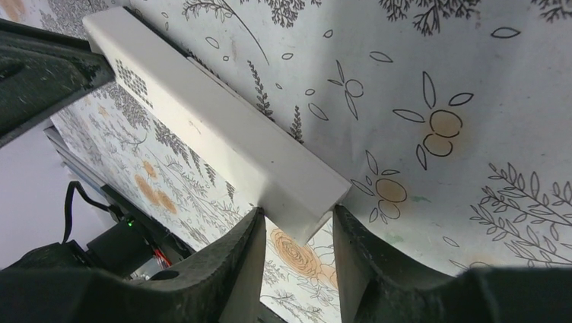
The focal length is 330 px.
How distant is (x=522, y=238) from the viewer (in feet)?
0.319

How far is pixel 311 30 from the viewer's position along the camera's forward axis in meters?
0.110

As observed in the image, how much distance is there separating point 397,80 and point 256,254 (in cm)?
6.8

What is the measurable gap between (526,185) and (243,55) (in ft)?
0.367

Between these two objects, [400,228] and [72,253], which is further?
[72,253]

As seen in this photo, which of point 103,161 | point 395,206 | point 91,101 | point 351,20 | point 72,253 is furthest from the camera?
point 103,161

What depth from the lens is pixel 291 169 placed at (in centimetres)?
13.3

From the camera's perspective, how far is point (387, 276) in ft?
0.221

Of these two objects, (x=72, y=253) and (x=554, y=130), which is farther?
(x=72, y=253)

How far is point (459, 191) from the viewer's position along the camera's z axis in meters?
0.104

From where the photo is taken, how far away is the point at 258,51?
0.132 metres

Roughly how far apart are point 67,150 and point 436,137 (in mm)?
608

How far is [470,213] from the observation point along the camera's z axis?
0.105m

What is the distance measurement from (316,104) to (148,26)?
4.32 inches

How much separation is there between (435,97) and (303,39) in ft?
0.159

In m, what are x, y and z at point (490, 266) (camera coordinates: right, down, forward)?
(0.072, 0.037, 0.110)

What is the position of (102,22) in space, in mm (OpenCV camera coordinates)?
(-88, -67, 164)

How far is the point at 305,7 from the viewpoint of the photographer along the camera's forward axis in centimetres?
10.7

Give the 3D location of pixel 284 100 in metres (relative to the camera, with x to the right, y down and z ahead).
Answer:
(0.000, -0.025, 0.137)

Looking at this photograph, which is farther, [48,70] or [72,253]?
[72,253]

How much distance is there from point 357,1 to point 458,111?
4.3cm

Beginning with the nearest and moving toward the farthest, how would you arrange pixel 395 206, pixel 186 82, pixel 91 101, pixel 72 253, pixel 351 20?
pixel 351 20 → pixel 395 206 → pixel 186 82 → pixel 91 101 → pixel 72 253

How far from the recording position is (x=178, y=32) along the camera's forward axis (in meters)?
0.162
